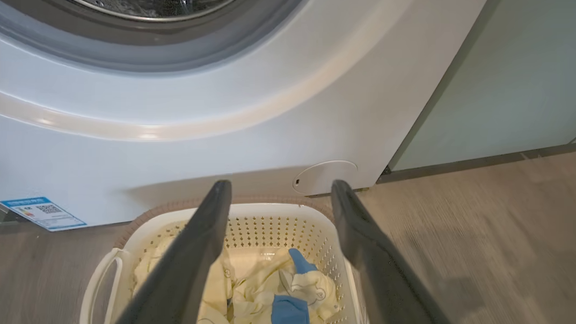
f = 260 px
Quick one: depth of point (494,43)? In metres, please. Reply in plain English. Measured from the camera, point (494,43) is 0.264 metres away.
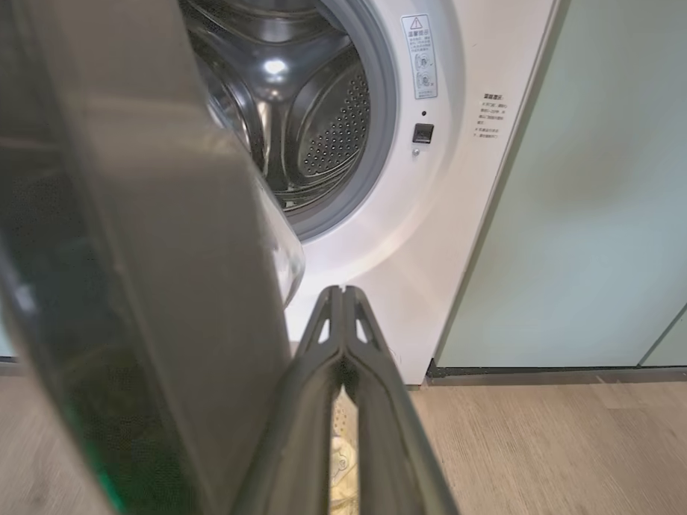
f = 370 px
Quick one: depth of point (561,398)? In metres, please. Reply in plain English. Measured from the camera, point (561,398) is 0.719 metres away.
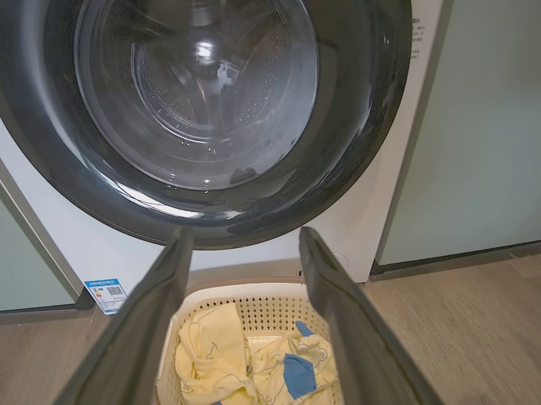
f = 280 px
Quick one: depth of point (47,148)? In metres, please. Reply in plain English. Measured from the camera, point (47,148) is 0.320 metres away.
